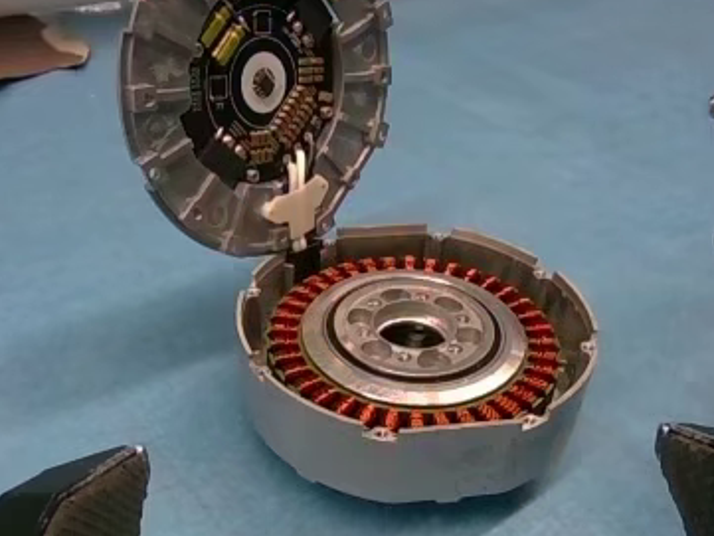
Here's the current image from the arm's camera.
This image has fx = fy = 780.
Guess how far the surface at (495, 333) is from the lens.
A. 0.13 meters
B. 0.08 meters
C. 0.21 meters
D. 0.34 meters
C

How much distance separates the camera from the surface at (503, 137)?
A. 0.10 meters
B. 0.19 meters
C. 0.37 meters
C

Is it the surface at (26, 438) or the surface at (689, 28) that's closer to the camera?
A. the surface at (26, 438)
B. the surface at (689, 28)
A

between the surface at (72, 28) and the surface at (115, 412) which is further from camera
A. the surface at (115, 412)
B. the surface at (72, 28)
B

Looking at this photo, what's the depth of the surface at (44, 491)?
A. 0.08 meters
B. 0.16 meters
A

